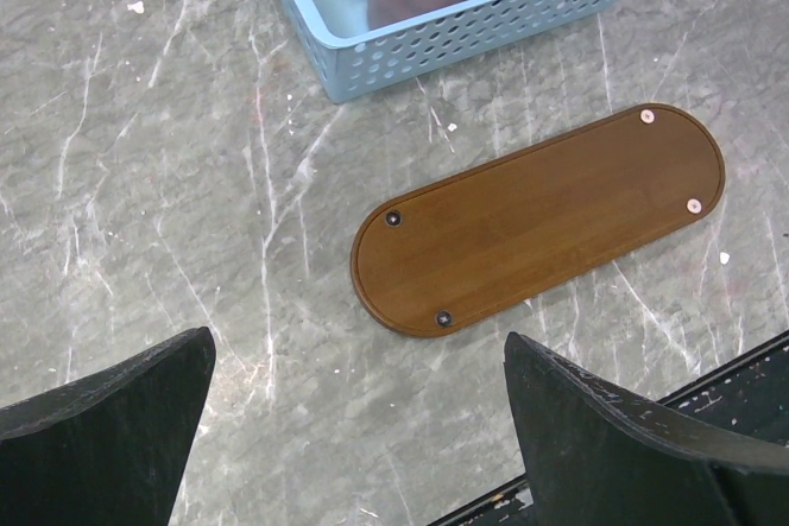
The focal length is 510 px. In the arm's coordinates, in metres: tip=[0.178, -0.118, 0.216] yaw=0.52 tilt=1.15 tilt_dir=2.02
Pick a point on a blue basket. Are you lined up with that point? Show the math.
Blue basket: at (363, 61)
Going straight down, the gripper lands at: (322, 384)
Error right in the image ≈ 0.016 m
Error up in the image ≈ 0.210 m
Image right, in the arm's axes = (cos(yaw), sin(yaw)) = (cos(0.52), sin(0.52)) = (0.868, 0.497)
Image up, in the arm's axes = (-sin(yaw), cos(yaw)) = (-0.497, 0.868)
Move = error right × image right + error up × image up = 0.016 × (0.868, 0.497) + 0.210 × (-0.497, 0.868) = (-0.090, 0.190) m
Goal = tip + move = (0.178, -0.118) + (-0.090, 0.190) = (0.088, 0.072) m
Length of the move = √((-0.090)² + 0.190²) = 0.210 m
Lined up (within 0.02 m)? 0.210 ≥ 0.02, so no
